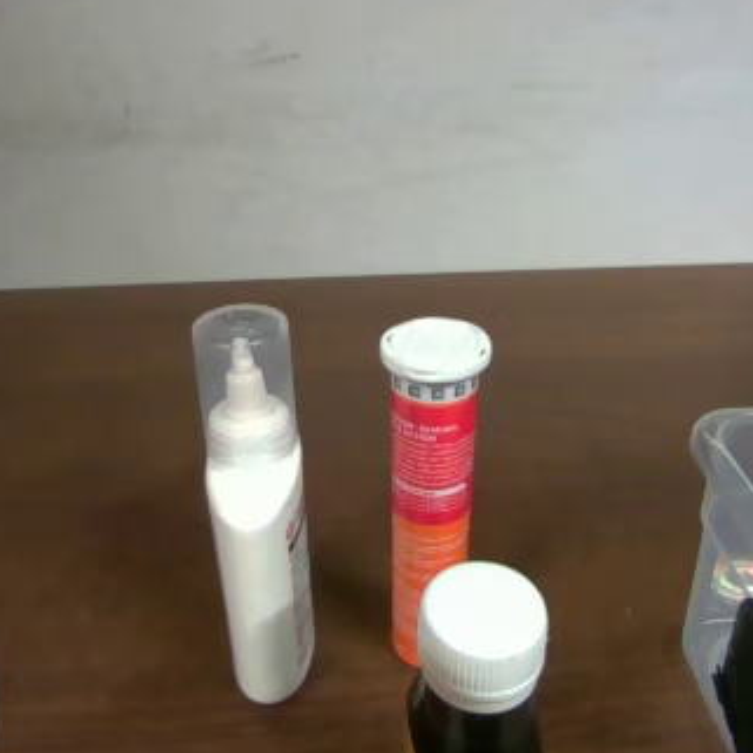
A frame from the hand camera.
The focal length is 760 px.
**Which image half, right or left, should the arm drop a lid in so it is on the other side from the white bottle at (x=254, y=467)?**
Right.

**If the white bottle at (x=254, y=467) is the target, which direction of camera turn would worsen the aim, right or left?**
Right.

